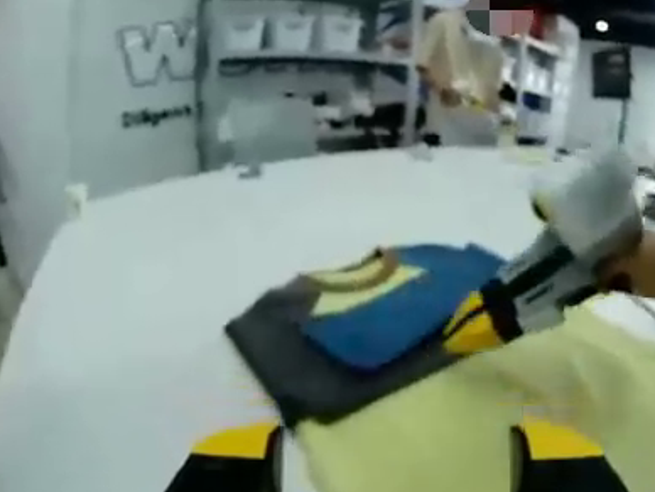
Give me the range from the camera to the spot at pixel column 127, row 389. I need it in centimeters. Approx. 31.5 centimeters
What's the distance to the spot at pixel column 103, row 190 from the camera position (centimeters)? Approx. 223.7 centimeters
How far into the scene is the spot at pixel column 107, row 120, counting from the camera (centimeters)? Approx. 209.9 centimeters
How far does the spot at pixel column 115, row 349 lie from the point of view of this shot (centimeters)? Approx. 37.7 centimeters
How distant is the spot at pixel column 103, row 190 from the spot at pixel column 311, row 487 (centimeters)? Approx. 266.3 centimeters
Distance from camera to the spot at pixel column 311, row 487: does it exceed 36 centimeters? No
